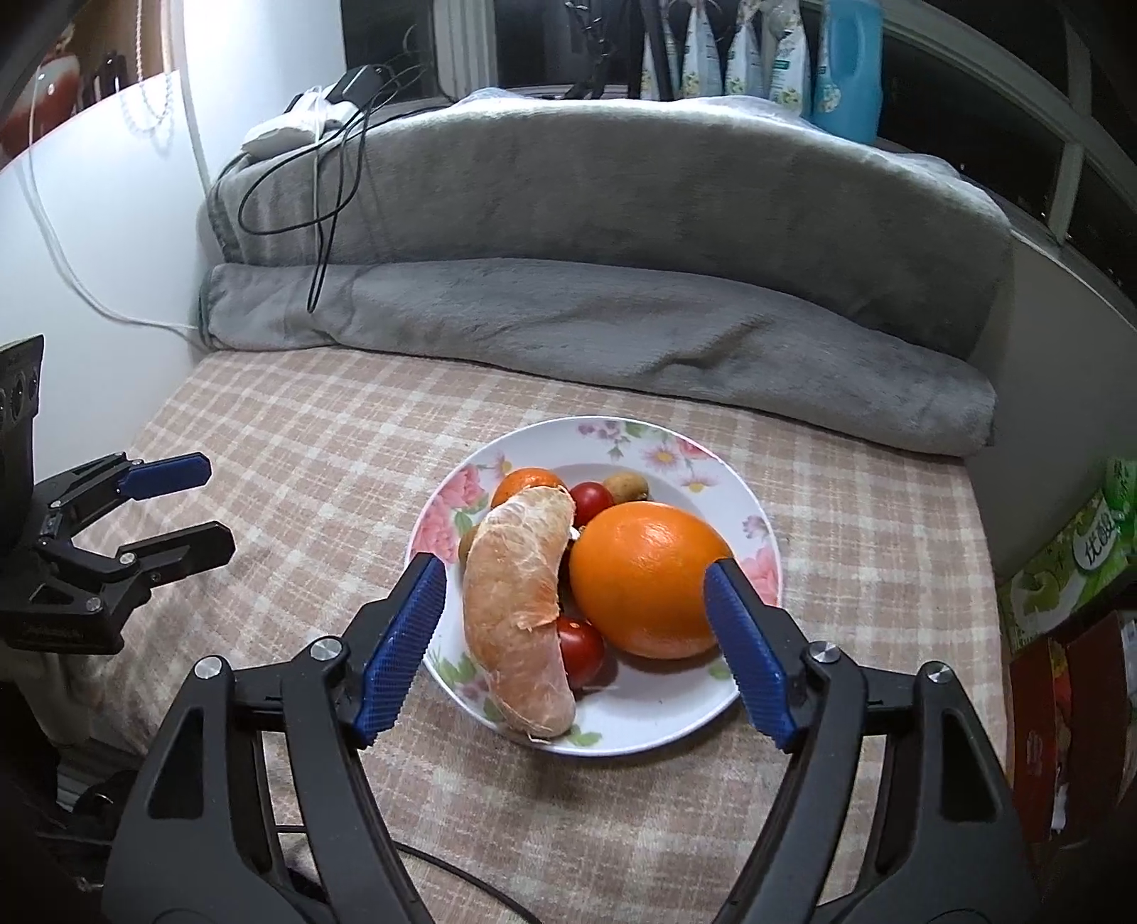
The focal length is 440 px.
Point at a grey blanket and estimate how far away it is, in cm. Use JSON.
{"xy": [684, 335], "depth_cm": 29.3}
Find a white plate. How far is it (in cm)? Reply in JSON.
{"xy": [649, 704], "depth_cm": 15.7}
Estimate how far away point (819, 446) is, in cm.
27.7
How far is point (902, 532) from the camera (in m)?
0.22
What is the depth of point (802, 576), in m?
0.21
